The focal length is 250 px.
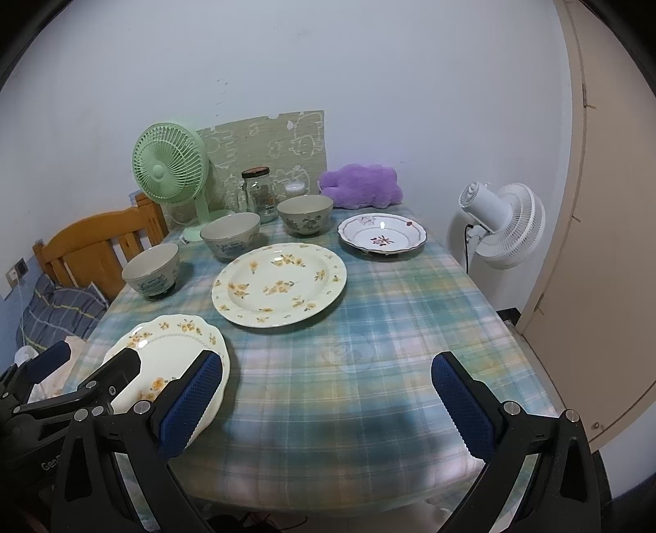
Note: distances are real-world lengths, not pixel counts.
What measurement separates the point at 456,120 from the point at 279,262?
692 mm

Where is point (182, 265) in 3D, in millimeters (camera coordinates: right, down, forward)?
(-311, -33, 485)

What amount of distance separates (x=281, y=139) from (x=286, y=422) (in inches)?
26.45

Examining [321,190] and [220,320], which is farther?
[321,190]

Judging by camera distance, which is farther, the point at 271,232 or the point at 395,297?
the point at 271,232

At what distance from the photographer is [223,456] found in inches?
7.37

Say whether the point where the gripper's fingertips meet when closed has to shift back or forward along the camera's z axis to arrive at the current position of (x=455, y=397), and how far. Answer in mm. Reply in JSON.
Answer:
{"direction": "back", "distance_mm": 47}

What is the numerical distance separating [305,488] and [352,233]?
0.447m

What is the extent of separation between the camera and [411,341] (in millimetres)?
295

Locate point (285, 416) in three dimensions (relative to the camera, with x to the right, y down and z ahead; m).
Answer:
(-0.041, 0.137, 0.227)

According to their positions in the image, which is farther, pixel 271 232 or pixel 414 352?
pixel 271 232

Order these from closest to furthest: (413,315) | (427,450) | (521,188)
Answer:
(427,450)
(413,315)
(521,188)

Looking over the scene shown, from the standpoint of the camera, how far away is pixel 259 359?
0.942 feet

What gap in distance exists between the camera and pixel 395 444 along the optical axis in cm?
19.3

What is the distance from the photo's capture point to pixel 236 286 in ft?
1.245

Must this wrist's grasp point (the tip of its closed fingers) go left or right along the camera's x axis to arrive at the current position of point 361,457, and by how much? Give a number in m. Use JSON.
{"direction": "right", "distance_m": 0.031}

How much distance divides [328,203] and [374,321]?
31.5 cm

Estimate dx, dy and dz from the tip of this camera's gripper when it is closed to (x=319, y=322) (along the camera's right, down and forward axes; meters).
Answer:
(-0.010, 0.018, 0.204)

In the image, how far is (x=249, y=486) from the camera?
165 mm

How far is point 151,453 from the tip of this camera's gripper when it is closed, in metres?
0.098

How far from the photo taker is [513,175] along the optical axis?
2.268ft

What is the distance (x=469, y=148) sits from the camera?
64.4 centimetres

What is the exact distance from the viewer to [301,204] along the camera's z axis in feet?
1.853

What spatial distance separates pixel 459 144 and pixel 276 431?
2.829ft

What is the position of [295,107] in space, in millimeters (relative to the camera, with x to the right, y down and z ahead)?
(-81, -472, 566)

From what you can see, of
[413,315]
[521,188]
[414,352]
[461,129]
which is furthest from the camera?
[461,129]

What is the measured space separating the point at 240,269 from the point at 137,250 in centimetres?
63.5
